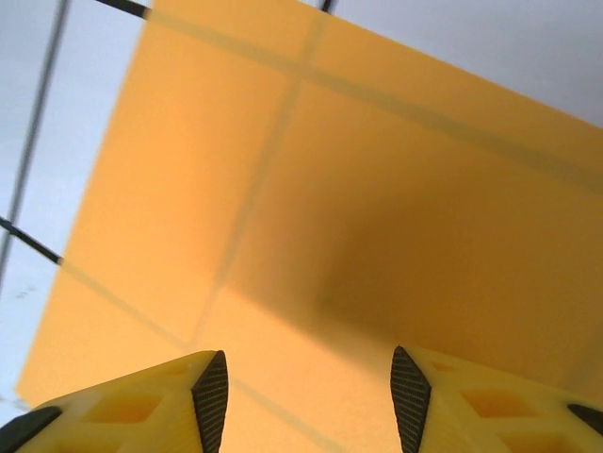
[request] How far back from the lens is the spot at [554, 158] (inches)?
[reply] 3.5in or so.
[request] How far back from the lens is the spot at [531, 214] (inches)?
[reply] 3.7in or so.
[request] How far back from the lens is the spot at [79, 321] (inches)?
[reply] 5.9in or so.
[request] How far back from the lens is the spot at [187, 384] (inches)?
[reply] 2.9in or so.
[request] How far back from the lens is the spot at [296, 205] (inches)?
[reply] 4.5in or so.
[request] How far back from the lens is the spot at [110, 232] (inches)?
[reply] 5.5in or so.
